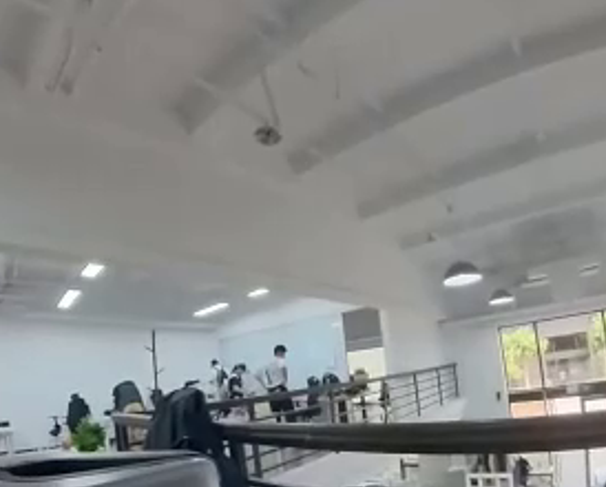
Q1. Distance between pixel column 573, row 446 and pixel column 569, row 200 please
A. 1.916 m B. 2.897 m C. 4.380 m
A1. C.

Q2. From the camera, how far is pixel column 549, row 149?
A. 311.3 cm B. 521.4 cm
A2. A.

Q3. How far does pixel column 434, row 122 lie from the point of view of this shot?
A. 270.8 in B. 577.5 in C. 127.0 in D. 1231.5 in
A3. C.

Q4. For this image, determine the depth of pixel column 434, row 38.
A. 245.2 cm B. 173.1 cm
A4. A.

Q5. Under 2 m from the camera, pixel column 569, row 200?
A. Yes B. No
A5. B.

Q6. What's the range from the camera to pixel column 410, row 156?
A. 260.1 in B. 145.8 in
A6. B.

